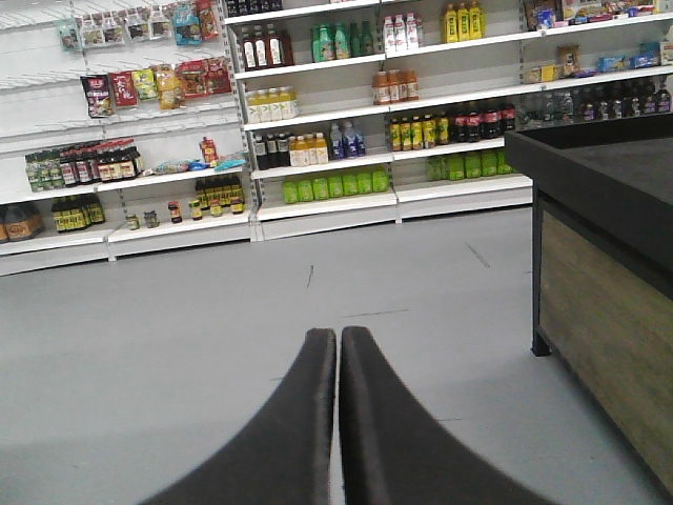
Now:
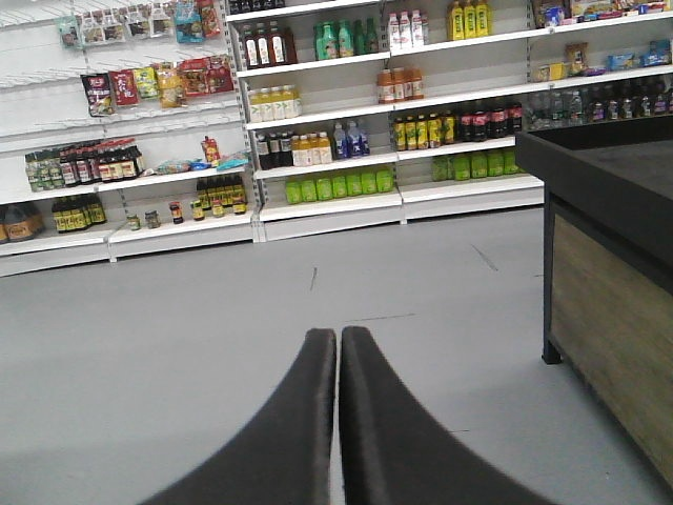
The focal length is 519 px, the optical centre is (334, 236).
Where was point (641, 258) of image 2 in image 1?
[622, 250]
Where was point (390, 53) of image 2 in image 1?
[385, 55]
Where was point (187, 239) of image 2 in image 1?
[186, 238]
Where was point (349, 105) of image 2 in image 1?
[345, 106]
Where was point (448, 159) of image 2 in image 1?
[442, 159]
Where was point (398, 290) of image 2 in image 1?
[393, 287]
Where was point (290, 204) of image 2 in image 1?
[287, 204]
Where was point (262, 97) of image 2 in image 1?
[259, 98]
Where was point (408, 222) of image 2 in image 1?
[403, 221]
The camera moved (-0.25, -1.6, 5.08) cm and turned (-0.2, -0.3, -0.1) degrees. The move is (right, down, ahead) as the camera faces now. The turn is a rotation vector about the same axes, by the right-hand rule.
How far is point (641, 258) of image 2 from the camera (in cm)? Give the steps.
Same point in image 1: (622, 250)
Lens distortion: small
Without the rotation = (622, 250) rotated by (0.2, 0.3, 0.1) degrees = (626, 249)
Disparity in x = 626 - 641 = -15 px
Pixels from centre = 626 - 334 = 292 px
Depth = (focal length × move right - pixels from centre × move ahead) / disparity = (519 × (-0.25) - 292 × 5.08) / (-15) = (-129.75 - 1483.36) / (-15) = -1613.11 / (-15) = 107.5 cm
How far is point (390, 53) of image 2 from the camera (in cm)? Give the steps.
Same point in image 1: (385, 55)
Lens distortion: small
Without the rotation = (385, 55) rotated by (0.2, 0.3, 0.1) degrees = (388, 53)
Disparity in x = 388 - 390 = -2 px, too small to triangulate
Depth ≈ 293.2 cm
